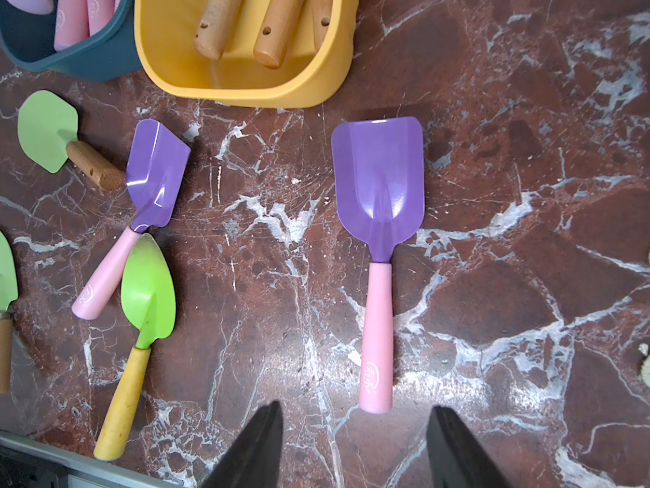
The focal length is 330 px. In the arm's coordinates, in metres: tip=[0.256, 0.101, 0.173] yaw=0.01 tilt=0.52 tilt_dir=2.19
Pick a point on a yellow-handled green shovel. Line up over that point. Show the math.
Yellow-handled green shovel: pixel (148, 287)
Spot straight below the gripper: (422, 294)
Error right in the image ≈ -0.275 m
Error up in the image ≈ -0.012 m (measured parallel to the ground, though from here the point appears above the landing spot)
Image right, in the arm's axes = (cos(yaw), sin(yaw)) = (cos(0.01), sin(0.01)) = (1.000, 0.010)
Image up, in the arm's axes = (-sin(yaw), cos(yaw)) = (-0.010, 1.000)
Move = error right · image right + error up · image up = -0.275 · (1.000, 0.010) + (-0.012) · (-0.010, 1.000) = (-0.275, -0.015) m
New position = tip + move = (0.256, 0.101) + (-0.275, -0.015) = (-0.019, 0.086) m
Length of the move = √((-0.275)² + (-0.015)²) = 0.275 m
Lined up before moving (within 0.02 m)? 0.275 ≥ 0.02, so no
